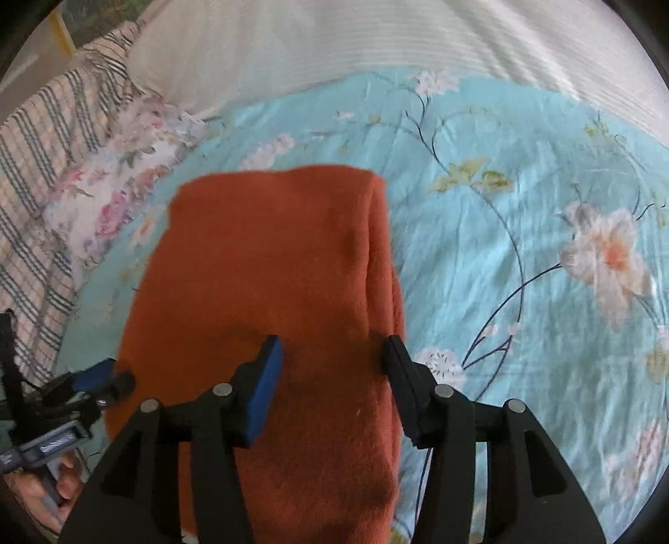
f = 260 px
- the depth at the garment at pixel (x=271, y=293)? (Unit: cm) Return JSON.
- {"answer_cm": 14.4}
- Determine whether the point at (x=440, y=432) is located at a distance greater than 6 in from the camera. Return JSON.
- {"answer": false}
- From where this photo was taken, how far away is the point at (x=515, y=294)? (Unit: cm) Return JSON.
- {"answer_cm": 14.0}
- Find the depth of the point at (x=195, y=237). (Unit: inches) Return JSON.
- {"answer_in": 7.8}
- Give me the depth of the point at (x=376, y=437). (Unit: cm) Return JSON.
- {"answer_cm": 9.3}
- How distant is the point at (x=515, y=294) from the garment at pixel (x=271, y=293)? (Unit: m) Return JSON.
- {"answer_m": 0.157}
